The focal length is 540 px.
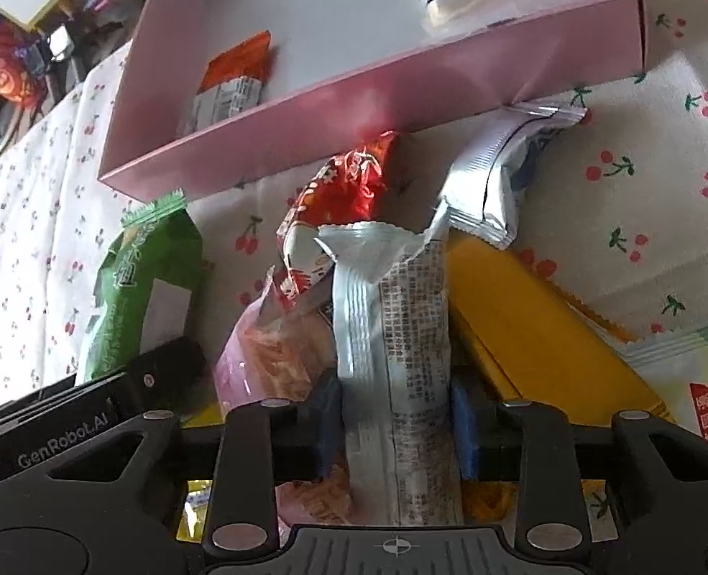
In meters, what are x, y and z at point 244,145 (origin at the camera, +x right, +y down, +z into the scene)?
(-0.048, -0.060, 0.222)

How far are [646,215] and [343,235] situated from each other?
0.10m

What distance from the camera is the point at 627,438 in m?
0.08

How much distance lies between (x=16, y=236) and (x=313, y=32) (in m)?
0.31

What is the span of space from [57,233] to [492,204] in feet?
1.03

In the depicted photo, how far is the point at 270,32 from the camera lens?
11.09 inches

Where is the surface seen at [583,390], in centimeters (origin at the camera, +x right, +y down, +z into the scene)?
(6.2, 2.9, 13.7)

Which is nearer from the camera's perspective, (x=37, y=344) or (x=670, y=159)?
(x=670, y=159)

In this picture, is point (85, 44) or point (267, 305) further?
point (85, 44)

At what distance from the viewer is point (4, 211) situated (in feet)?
1.39

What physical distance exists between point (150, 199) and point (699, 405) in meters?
0.26

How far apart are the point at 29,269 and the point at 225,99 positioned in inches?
8.98

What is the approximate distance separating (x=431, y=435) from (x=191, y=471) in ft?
0.19

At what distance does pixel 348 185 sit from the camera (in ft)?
0.63

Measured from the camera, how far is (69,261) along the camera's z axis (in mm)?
327

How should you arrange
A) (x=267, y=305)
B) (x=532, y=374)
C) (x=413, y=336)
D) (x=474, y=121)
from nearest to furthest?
(x=413, y=336), (x=532, y=374), (x=267, y=305), (x=474, y=121)

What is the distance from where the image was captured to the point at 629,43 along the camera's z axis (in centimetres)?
15.8

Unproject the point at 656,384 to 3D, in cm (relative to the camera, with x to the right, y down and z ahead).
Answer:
(8.6, 3.0, 13.6)

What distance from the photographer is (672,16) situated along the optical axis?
0.555 feet

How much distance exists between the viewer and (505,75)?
0.18 m

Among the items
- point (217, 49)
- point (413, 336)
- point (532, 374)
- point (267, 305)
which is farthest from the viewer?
point (217, 49)

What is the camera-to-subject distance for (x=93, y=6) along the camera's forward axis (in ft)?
3.48

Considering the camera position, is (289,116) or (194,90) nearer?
(289,116)
